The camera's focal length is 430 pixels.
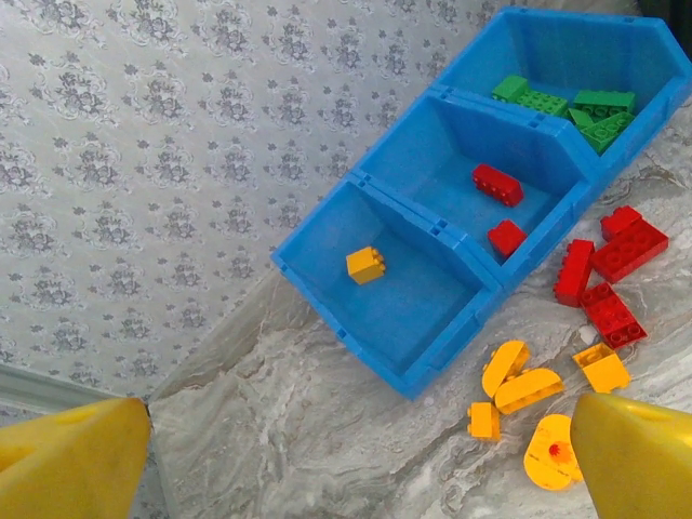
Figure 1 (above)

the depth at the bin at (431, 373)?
Approx. 0.449 metres.
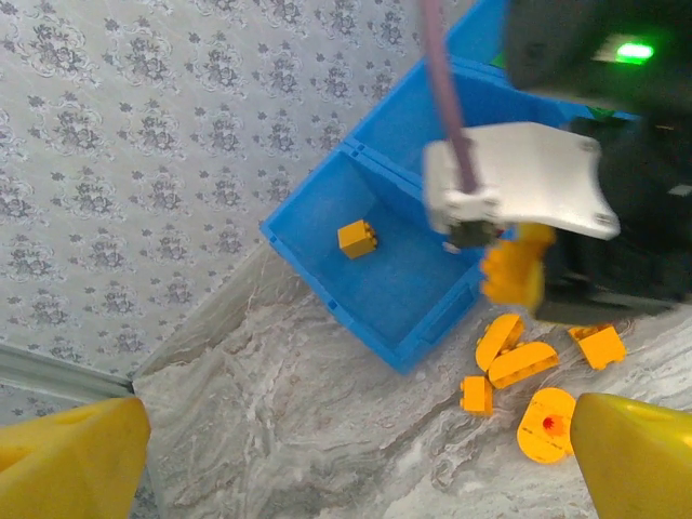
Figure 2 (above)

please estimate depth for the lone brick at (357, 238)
Approx. 0.550 metres.
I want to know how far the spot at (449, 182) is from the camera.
Approx. 0.186 metres.
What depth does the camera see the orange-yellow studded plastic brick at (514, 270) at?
Approx. 0.240 metres.
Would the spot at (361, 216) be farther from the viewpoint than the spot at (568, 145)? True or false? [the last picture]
True.
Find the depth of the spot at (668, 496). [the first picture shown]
Approx. 0.066 metres.
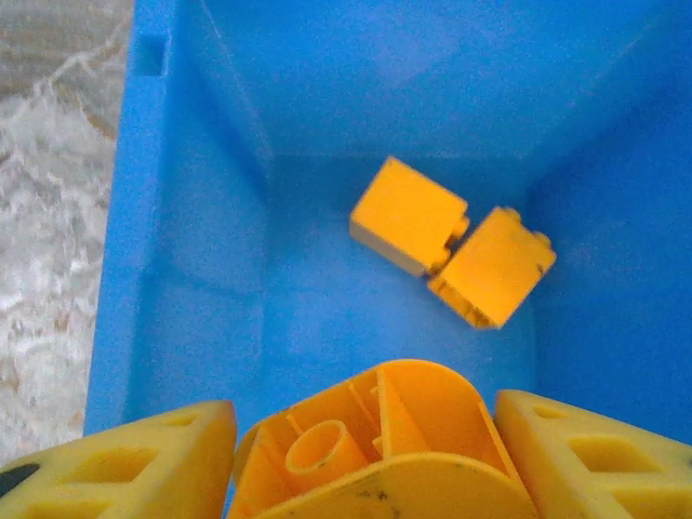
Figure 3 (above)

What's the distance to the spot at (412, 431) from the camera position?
Approx. 0.078 metres.
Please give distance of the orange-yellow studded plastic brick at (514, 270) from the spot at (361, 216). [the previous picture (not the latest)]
Approx. 0.373 metres.
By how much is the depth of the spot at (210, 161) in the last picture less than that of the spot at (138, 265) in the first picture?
0.480 metres.
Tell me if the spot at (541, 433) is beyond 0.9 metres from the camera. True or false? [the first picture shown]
False.
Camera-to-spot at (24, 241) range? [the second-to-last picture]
Approx. 0.523 metres.
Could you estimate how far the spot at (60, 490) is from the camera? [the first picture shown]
Approx. 0.068 metres.
